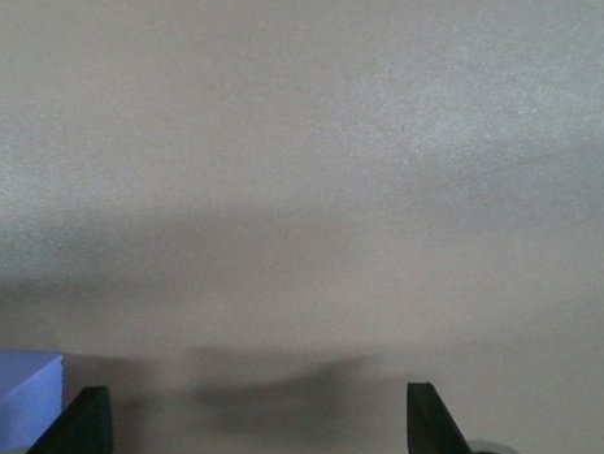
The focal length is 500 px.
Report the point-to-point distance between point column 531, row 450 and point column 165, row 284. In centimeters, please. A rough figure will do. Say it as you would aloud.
Fifteen centimetres
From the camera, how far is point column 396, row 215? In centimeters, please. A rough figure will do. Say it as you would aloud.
Eighteen centimetres
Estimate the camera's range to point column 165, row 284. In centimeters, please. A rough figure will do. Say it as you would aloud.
Eighteen centimetres
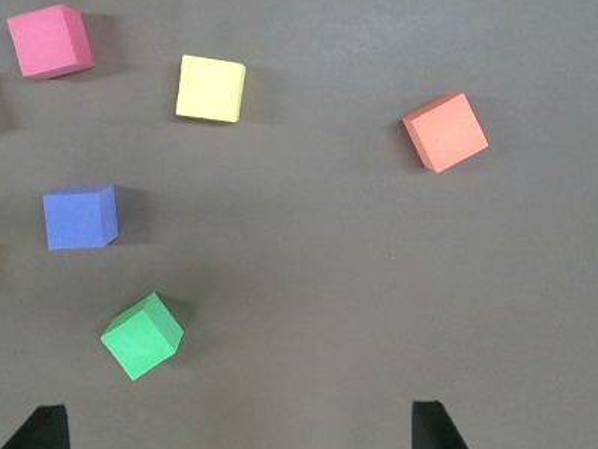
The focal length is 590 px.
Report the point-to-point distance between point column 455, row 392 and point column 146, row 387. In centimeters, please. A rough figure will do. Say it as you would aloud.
Thirty-eight centimetres
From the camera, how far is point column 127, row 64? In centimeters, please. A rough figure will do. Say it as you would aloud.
Sixty-three centimetres
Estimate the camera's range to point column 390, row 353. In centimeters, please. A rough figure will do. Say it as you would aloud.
Seventy-one centimetres
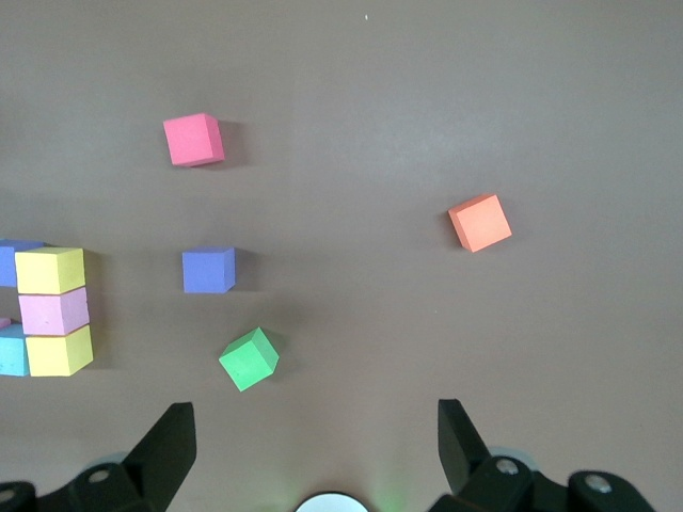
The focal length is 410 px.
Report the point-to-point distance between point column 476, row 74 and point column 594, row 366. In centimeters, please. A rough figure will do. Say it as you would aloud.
Fifty centimetres
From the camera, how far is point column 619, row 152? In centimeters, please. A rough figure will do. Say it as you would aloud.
Sixty-one centimetres
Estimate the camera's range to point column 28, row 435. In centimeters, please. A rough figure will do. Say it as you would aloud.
Seventy-one centimetres
